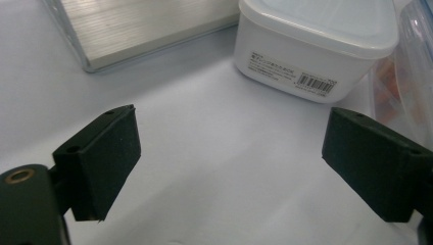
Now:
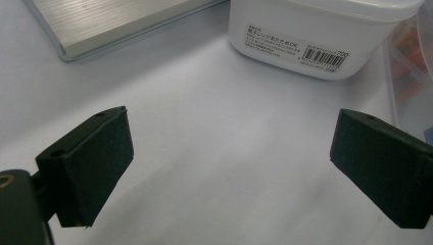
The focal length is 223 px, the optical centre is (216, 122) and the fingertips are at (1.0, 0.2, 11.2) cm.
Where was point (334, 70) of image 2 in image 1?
[324, 95]
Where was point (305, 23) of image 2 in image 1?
[301, 54]
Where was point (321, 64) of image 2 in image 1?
[313, 89]
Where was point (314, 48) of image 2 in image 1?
[307, 75]
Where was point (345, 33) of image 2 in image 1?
[334, 65]
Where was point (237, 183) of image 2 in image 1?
[237, 188]
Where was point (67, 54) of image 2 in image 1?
[91, 66]
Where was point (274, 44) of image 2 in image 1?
[273, 69]
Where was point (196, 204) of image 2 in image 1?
[200, 205]
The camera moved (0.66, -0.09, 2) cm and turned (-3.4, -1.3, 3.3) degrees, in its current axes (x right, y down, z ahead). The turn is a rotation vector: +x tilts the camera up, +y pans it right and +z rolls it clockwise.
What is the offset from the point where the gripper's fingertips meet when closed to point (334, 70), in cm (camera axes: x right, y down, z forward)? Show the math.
Same point in image 1: (324, 95)
Lens distortion: small
Corrected for the turn = (324, 95) rotated by (3.4, 1.3, -3.3) degrees = (329, 75)
Shift in x = 329 - 334 = -5 px, too small to triangulate
Estimated depth ≈ 16.2 cm
Right of the camera = (x - centre x) × depth / focal length = (334 - 216) × 16.2 / 223 = 8.6 cm
Down from the camera = (y - centre y) × depth / focal length = (70 - 122) × 16.2 / 223 = -3.8 cm
Offset = (right, down, depth) - fingertips = (8.6, -3.8, 16.2) - (1.0, 0.2, 11.2) = (7.6, -4.0, 5.0) cm
Between the fingers? no
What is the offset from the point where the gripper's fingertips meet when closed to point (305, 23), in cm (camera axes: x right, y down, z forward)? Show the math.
Same point in image 1: (301, 54)
Lens distortion: small, but the shift is too small to rely on once the turn is undone
Estimated depth ≈ 14.0 cm
Right of the camera = (x - centre x) × depth / focal length = (305 - 216) × 14.0 / 223 = 5.6 cm
Down from the camera = (y - centre y) × depth / focal length = (23 - 122) × 14.0 / 223 = -6.2 cm
Offset = (right, down, depth) - fingertips = (5.6, -6.2, 14.0) - (1.0, 0.2, 11.2) = (4.6, -6.4, 2.8) cm
Between the fingers? no
